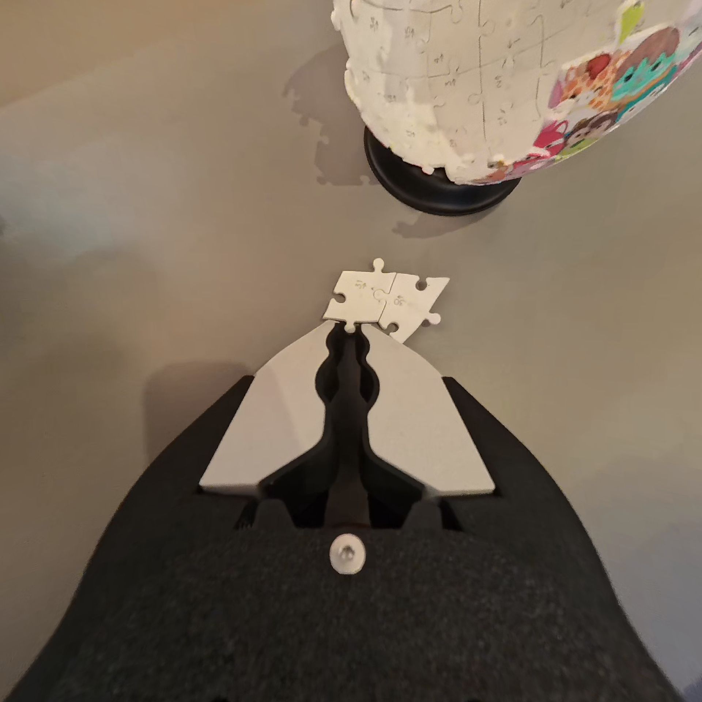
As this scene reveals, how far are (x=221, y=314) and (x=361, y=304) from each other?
70 millimetres

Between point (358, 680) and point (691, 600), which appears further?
point (691, 600)

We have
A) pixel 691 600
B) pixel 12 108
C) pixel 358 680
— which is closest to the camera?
pixel 358 680

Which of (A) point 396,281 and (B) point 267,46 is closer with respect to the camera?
(A) point 396,281

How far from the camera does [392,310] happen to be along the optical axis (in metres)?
0.145

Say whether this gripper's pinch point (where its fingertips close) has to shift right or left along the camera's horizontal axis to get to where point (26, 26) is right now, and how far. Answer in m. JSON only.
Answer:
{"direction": "left", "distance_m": 0.189}

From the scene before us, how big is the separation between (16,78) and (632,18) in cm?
28.2

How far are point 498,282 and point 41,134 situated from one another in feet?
0.848

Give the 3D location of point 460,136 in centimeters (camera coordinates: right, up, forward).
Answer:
(3.8, 7.5, 10.4)

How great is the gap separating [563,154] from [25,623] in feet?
0.916

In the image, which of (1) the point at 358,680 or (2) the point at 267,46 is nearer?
(1) the point at 358,680

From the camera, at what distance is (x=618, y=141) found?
0.167 meters

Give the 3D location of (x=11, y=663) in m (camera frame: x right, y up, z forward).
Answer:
(-0.137, -0.127, 0.119)

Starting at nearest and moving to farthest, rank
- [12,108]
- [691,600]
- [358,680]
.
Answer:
[358,680] < [691,600] < [12,108]

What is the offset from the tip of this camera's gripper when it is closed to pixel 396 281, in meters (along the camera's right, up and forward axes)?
(0.023, 0.024, 0.005)

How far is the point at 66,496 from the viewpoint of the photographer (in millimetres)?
131

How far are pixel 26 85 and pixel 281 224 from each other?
0.168 m

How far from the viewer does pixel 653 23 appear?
0.070m

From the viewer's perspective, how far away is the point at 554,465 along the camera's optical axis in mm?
137

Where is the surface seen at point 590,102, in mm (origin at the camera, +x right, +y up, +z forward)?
(68, 70, 83)

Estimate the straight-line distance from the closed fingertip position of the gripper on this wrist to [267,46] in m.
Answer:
0.179

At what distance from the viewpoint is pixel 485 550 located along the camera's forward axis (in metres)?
0.050

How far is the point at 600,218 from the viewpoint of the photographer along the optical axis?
0.159 meters

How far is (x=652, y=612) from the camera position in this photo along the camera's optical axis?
127 millimetres

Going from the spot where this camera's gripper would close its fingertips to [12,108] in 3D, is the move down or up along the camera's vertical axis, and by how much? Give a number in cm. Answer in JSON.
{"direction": "up", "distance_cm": 12.3}

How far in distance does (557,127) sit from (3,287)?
0.245 m

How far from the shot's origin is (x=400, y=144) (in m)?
0.130
